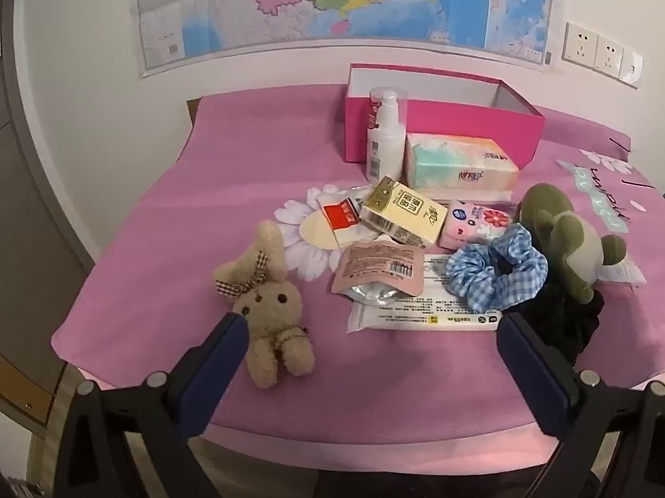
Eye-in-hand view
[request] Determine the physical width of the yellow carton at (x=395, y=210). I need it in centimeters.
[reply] Around 7.3 cm
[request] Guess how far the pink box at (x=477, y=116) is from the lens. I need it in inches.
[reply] Around 13.4 in
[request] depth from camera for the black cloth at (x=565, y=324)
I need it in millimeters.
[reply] Around 181 mm
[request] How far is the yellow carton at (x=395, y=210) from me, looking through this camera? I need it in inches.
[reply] Around 10.5 in
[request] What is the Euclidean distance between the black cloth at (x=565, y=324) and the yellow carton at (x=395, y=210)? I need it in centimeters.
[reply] Around 17.7 cm
